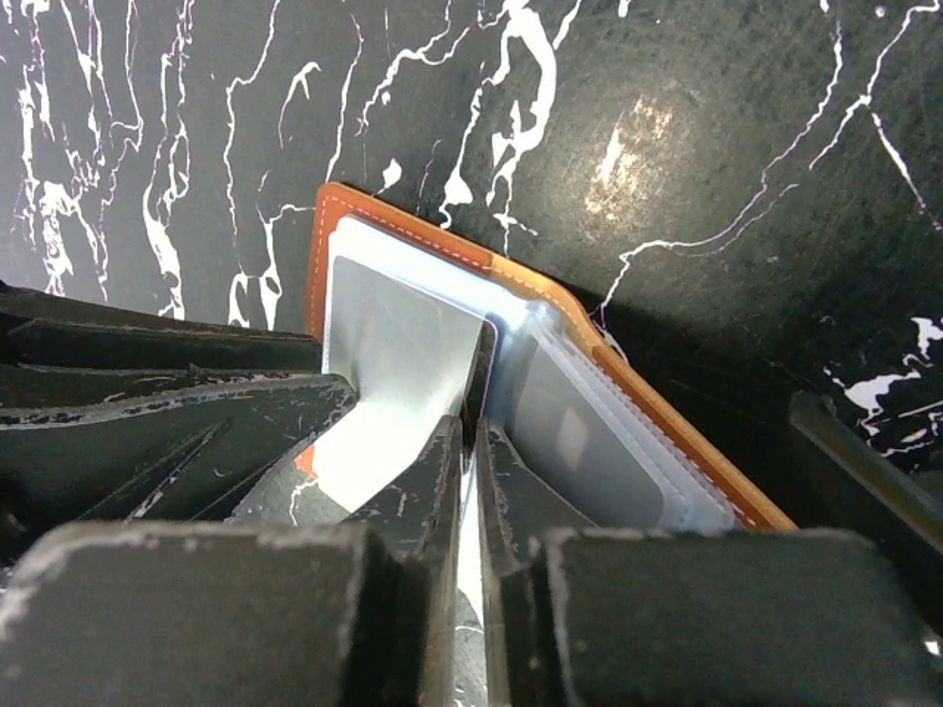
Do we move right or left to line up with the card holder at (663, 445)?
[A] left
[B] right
B
